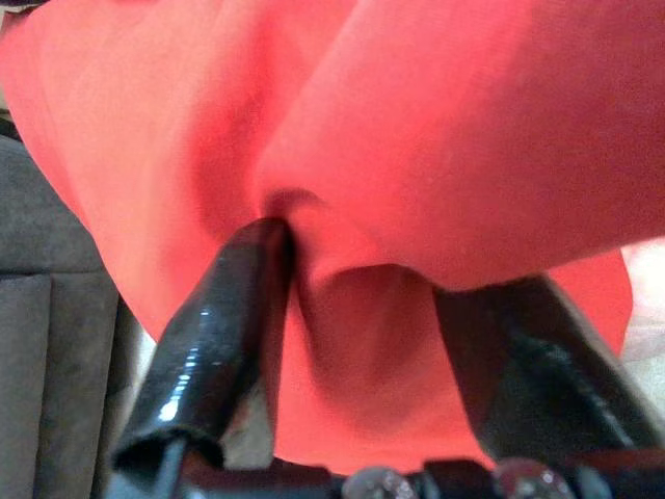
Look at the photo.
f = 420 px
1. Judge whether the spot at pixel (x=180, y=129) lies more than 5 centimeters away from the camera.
Yes.
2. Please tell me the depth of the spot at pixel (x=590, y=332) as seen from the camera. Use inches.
Somewhere near 2.6 inches.
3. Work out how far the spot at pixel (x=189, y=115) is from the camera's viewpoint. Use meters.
About 0.096 meters from the camera.
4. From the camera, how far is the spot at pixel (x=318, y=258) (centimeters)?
It's about 8.2 centimeters away.
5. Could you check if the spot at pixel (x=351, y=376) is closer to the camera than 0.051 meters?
No.
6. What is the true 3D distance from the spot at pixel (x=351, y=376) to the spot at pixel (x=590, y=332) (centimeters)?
They're about 5.2 centimeters apart.
